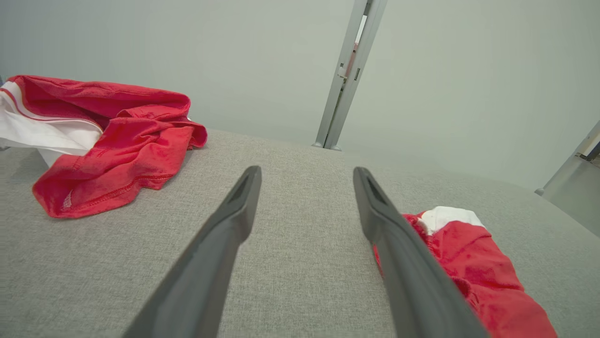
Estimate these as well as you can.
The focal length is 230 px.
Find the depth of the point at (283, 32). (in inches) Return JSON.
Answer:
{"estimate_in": 23.7}
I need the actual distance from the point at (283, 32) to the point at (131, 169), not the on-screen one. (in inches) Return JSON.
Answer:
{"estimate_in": 20.7}
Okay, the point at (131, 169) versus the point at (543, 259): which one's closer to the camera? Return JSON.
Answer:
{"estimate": "point at (131, 169)"}
